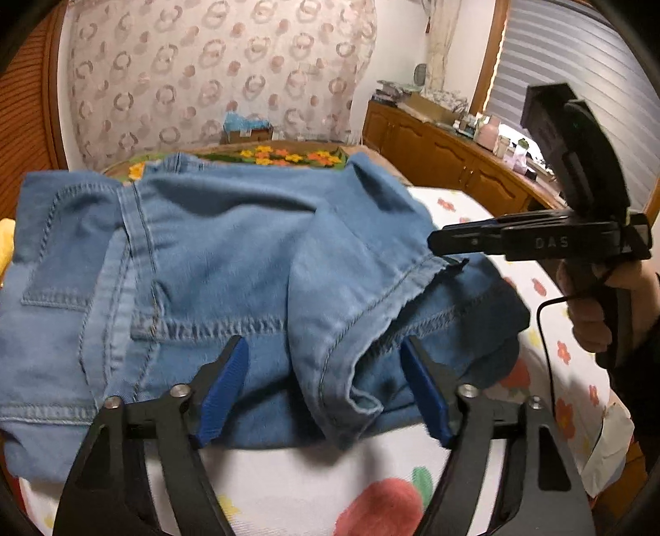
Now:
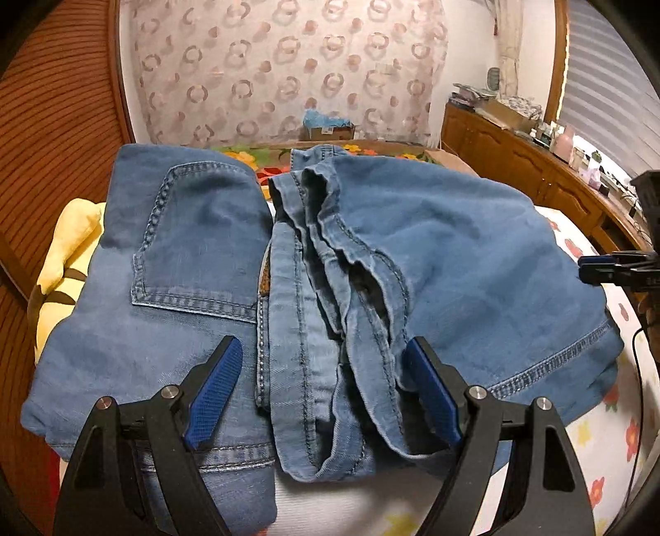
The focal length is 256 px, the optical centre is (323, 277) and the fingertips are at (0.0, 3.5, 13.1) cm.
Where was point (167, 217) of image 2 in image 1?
[54, 234]
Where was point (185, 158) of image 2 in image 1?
[66, 182]
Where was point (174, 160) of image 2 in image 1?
[59, 185]
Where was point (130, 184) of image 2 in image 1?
[29, 208]
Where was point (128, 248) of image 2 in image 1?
[29, 262]
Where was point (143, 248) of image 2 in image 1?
[39, 261]
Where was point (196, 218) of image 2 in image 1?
[74, 232]
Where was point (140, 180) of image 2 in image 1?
[36, 204]
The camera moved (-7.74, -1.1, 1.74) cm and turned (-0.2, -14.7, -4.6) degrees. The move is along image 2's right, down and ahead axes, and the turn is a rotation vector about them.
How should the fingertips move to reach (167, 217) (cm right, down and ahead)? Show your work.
Match in image 1: (54, 234)
Lens distortion: too large to triangulate
Depth by eye ~ 16.2 cm
Right of the camera ~ -11.7 cm
Down from the camera ~ -4.5 cm
From the fingertips = (right, down, depth) - fingertips = (-11.7, -4.5, 16.2) - (0.0, 3.5, 13.1) = (-11.7, -8.0, 3.1) cm
Would closing now pinch that exact spot? no
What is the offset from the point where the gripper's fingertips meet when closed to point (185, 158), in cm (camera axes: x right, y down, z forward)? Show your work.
Match in image 1: (66, 182)
Lens distortion: too large to triangulate
Depth by eye ~ 16.5 cm
Right of the camera ~ -11.0 cm
Down from the camera ~ -9.5 cm
From the fingertips = (right, down, depth) - fingertips = (-11.0, -9.5, 16.5) - (0.0, 3.5, 13.1) = (-11.0, -13.0, 3.4) cm
Would closing now pinch that exact spot? no
